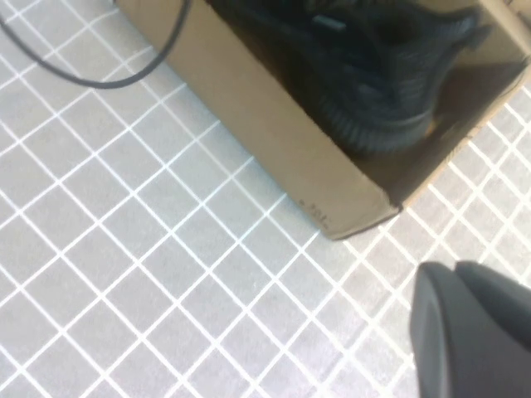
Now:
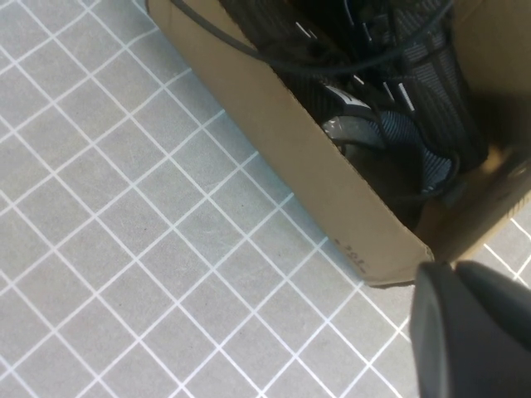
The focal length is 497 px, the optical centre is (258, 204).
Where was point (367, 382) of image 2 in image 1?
[309, 333]
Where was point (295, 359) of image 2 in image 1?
[246, 313]
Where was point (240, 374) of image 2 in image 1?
[195, 325]
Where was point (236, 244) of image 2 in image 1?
[193, 210]
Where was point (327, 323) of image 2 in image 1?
[275, 281]
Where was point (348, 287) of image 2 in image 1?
[293, 249]
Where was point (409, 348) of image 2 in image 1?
[347, 303]
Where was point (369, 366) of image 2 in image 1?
[311, 319]
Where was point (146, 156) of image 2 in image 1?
[107, 127]
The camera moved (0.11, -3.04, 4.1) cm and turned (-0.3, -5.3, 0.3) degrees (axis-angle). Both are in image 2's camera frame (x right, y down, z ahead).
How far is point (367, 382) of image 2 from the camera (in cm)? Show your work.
In image 1: (309, 333)
Lens distortion: small
Without the rotation = (309, 333) rotated by (0.3, 5.3, -0.3) degrees = (357, 332)
Shift in y = 332 - 382 = -50 px
Pixels from centre = 332 - 204 = 128 px
Depth = (focal length * move down - pixels from centre * move ahead) / shift = (497 * (-3.04) - 128 * 4.1) / (-50) = (-1510.88 - 524.8) / (-50) = -2035.68 / (-50) = 40.7 cm
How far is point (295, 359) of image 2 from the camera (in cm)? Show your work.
In image 1: (246, 313)
Lens distortion: small
Without the rotation = (246, 313) rotated by (0.3, 5.3, -0.3) degrees = (293, 310)
Shift in y = 310 - 359 = -49 px
Pixels from centre = 310 - 204 = 106 px
Depth = (focal length * move down - pixels from centre * move ahead) / shift = (497 * (-3.04) - 106 * 4.1) / (-49) = (-1510.88 - 434.6) / (-49) = -1945.48 / (-49) = 39.7 cm
